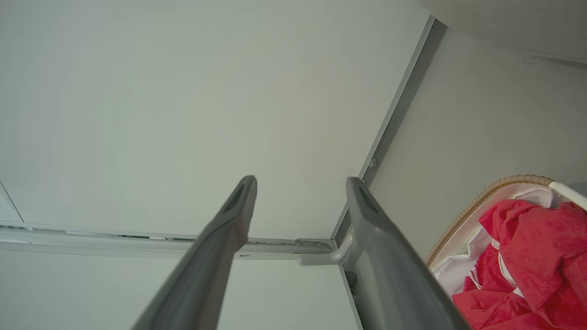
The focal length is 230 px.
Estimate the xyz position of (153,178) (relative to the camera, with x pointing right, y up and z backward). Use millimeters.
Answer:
(-409, -44, -653)

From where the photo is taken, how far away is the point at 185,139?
0.611 metres

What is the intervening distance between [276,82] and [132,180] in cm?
50.0

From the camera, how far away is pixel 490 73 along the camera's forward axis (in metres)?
0.423

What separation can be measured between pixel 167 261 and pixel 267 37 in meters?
0.695

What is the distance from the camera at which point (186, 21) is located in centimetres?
47.2

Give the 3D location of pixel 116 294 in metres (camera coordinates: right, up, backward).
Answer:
(-0.469, -0.350, -0.573)

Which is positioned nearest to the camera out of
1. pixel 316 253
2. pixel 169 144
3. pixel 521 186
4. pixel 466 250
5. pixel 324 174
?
pixel 521 186

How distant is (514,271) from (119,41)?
0.769 meters

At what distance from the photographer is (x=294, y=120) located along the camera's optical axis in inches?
24.51

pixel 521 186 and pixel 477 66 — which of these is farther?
pixel 477 66

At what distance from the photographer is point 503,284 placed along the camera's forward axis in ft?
0.937

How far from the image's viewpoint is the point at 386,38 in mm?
531

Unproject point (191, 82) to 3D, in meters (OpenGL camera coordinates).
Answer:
(-0.244, 0.197, -0.538)

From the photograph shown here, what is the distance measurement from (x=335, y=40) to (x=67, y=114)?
66.2 centimetres

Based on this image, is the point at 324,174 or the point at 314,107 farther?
the point at 324,174

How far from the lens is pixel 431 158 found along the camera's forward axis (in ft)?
1.801

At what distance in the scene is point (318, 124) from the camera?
2.087 feet

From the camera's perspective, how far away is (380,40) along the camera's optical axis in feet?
1.745

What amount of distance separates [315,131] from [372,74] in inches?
8.31

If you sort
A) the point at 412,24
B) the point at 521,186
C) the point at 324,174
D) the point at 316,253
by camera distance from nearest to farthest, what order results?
1. the point at 521,186
2. the point at 412,24
3. the point at 324,174
4. the point at 316,253

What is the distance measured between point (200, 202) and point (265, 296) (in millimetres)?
357

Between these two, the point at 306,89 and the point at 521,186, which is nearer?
the point at 521,186
